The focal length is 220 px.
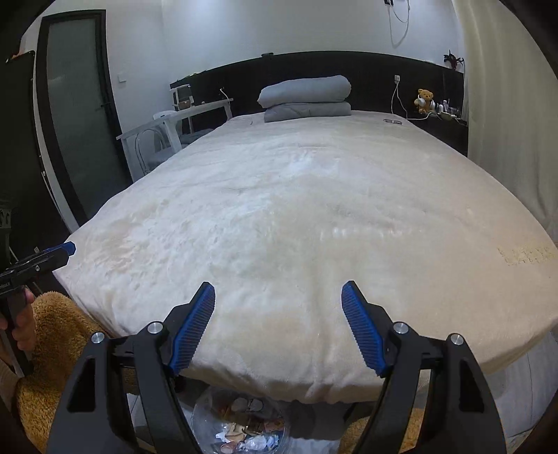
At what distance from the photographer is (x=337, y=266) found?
0.29 m

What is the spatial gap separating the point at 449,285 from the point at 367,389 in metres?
0.18

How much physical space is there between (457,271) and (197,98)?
7.835ft

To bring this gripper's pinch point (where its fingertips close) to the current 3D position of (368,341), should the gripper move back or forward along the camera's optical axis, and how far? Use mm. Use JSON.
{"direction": "back", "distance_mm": 53}

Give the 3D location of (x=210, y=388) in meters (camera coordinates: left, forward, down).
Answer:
(0.165, 0.414, 0.391)

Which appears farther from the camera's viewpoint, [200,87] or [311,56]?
[200,87]

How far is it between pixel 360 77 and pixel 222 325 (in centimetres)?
202.9

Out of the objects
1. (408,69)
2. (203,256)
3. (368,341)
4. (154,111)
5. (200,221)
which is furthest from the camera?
(154,111)

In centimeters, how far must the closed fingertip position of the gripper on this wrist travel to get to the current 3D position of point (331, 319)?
13.7

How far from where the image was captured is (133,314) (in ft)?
0.88

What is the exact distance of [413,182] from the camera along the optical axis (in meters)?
0.45

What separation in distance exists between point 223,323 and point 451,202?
51.5 centimetres

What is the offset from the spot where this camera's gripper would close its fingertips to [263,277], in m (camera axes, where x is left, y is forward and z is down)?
(0.018, 0.165, 0.027)

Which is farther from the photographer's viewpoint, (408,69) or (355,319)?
(408,69)

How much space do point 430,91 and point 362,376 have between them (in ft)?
7.39

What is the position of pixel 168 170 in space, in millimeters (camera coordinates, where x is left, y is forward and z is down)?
(433, 761, -246)

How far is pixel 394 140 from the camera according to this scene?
75.8cm

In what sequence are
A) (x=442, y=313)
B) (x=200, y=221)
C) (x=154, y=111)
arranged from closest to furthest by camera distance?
1. (x=442, y=313)
2. (x=200, y=221)
3. (x=154, y=111)

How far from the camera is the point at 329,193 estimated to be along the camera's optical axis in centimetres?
43.2

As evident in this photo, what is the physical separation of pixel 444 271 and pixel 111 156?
1958 millimetres

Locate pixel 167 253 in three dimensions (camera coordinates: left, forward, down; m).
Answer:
(0.204, 0.363, 0.039)

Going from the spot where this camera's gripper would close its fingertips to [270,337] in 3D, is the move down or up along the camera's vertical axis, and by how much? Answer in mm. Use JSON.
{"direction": "down", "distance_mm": 85}

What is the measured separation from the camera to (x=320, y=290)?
0.26 metres

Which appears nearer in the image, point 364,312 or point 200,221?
point 364,312

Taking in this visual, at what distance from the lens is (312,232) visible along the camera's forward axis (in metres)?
0.35

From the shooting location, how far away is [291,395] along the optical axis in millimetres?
221

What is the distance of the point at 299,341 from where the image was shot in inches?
8.53
